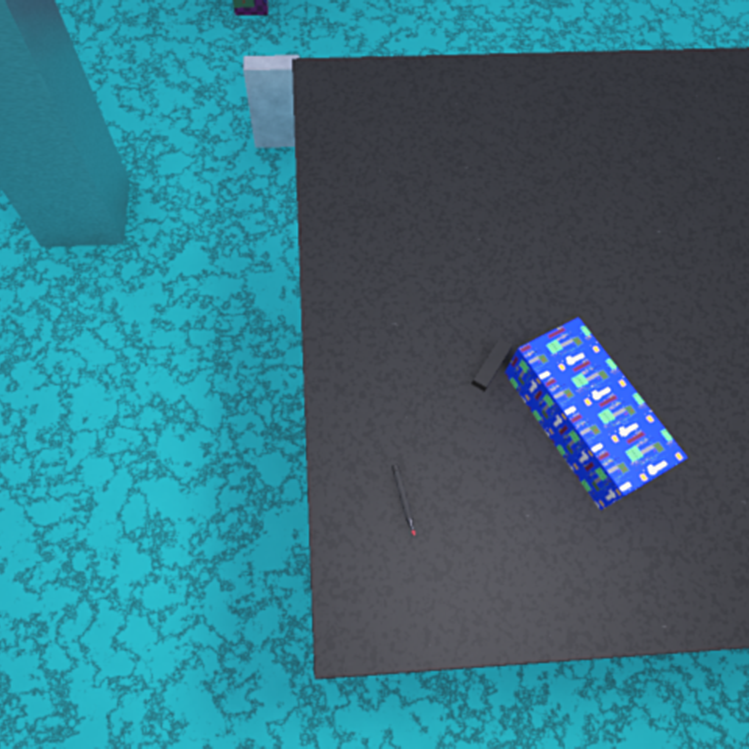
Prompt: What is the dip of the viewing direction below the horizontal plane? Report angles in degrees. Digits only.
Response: 65

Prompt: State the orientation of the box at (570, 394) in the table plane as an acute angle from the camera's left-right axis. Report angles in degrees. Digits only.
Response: 61

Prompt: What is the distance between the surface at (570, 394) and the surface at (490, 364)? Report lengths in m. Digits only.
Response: 0.14

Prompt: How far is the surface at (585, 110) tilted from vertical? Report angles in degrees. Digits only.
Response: 90

